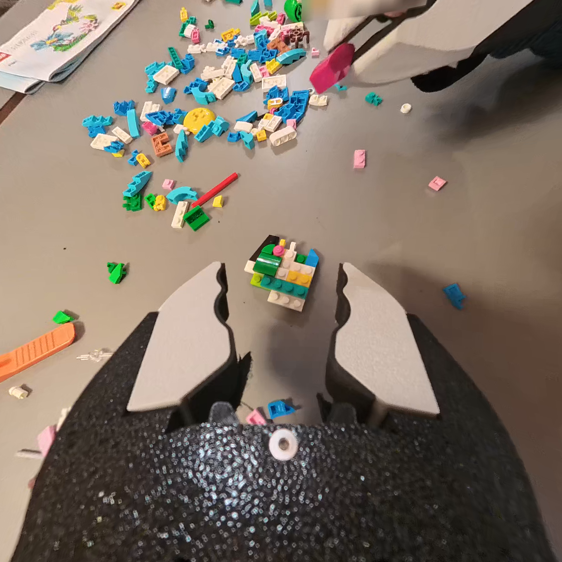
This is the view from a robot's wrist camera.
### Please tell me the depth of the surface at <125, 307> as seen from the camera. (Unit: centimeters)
17.8cm

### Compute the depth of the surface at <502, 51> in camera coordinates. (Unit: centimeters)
17.1cm

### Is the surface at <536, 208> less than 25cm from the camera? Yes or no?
yes

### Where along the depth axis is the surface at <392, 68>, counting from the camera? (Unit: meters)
0.094m

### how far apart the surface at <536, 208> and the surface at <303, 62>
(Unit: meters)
0.248m

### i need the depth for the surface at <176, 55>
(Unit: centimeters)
26.8cm

